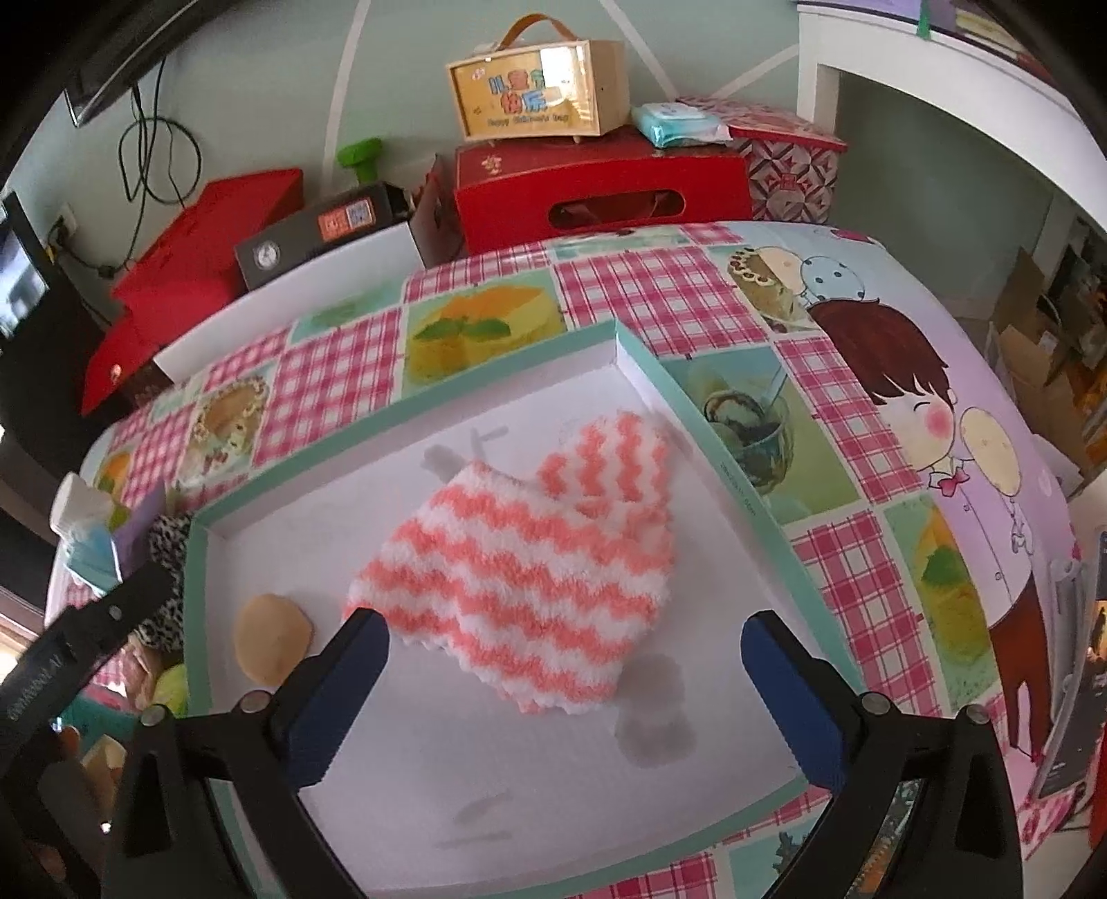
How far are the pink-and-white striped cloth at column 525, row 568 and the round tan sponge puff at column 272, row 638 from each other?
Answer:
around 0.137 m
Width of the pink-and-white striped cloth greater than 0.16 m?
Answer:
no
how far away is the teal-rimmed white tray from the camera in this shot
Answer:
around 0.171 m
